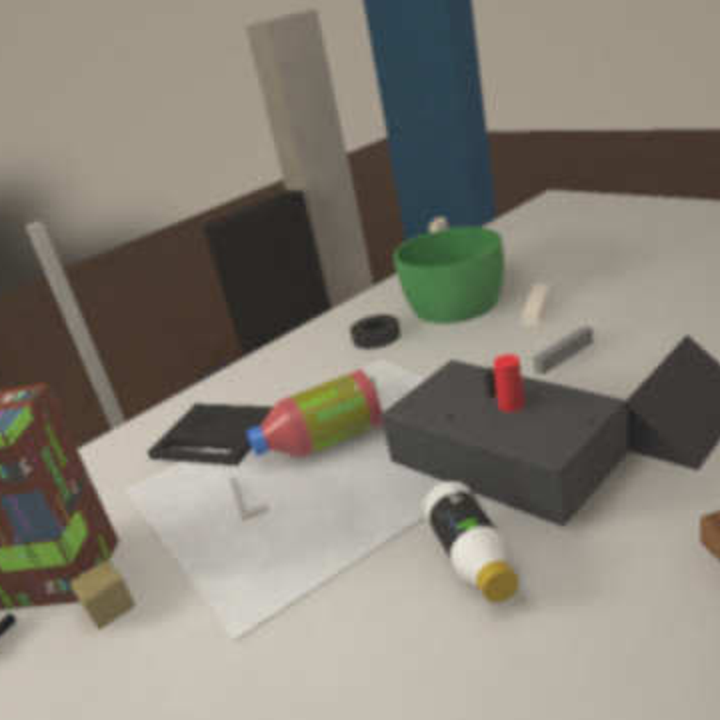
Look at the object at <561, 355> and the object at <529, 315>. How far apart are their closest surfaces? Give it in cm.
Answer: about 7.7 cm
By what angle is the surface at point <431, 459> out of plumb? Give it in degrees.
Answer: about 0 degrees
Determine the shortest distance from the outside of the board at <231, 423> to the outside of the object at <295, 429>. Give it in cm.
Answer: about 2.5 cm
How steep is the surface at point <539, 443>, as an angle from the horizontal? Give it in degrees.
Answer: about 0 degrees
